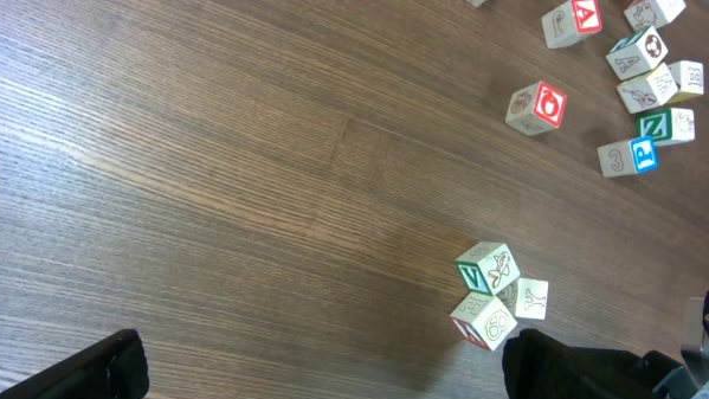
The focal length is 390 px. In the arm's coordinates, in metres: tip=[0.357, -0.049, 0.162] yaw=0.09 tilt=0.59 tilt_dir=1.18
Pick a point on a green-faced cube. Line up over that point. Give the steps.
Green-faced cube: pixel (487, 265)
Where the gripper would land: (252, 278)
Offset right in the image ≈ 0.167 m
Offset up in the image ≈ 0.008 m
Image right, in the arm's axes = (cos(yaw), sin(yaw)) = (cos(0.09), sin(0.09)) = (0.996, 0.090)
Image up, in the arm's axes = (-sin(yaw), cos(yaw)) = (-0.090, 0.996)
Move = offset right × image right + offset up × image up = 0.167 × (0.996, 0.090) + 0.008 × (-0.090, 0.996) = (0.166, 0.023) m
Goal = tip + move = (0.357, -0.049) + (0.166, 0.023) = (0.523, -0.026) m
Length of the move = √(0.166² + 0.023²) = 0.168 m
Lined up before the move (within 0.02 m)? 0.168 ≥ 0.02, so no
